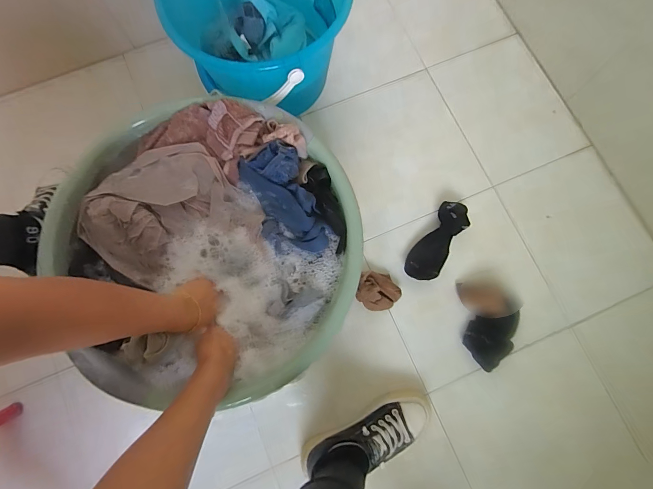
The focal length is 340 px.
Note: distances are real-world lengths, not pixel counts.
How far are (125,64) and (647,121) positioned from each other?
112.9cm

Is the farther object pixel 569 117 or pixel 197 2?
pixel 569 117

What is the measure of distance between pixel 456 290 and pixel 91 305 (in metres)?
0.573

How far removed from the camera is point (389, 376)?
0.627 metres

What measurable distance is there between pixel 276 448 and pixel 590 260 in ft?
2.329

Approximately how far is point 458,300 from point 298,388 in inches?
13.39

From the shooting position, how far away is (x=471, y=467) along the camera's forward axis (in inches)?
22.93

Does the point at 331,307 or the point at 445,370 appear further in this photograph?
the point at 445,370

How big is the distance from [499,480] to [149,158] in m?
0.792

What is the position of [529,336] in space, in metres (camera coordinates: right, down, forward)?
(0.374, 0.169, 0.632)

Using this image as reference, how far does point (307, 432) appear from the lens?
60.2 cm

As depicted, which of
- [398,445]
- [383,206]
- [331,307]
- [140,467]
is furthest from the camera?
[383,206]

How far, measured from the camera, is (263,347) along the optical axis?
0.480m

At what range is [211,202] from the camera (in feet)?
1.633

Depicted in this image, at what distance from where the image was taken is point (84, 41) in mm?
750

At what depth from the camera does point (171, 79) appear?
2.819 feet

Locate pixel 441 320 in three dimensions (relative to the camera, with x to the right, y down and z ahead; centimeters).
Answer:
(21.5, 14.3, 64.1)

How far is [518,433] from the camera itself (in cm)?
61.2

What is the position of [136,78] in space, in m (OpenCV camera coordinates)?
(-0.462, -0.404, 0.832)

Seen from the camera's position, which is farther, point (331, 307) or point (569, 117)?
point (569, 117)

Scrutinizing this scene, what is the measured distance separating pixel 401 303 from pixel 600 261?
41.8 centimetres

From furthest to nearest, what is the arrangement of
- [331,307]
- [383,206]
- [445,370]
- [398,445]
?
[383,206] → [445,370] → [398,445] → [331,307]

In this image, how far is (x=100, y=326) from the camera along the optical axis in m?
0.333
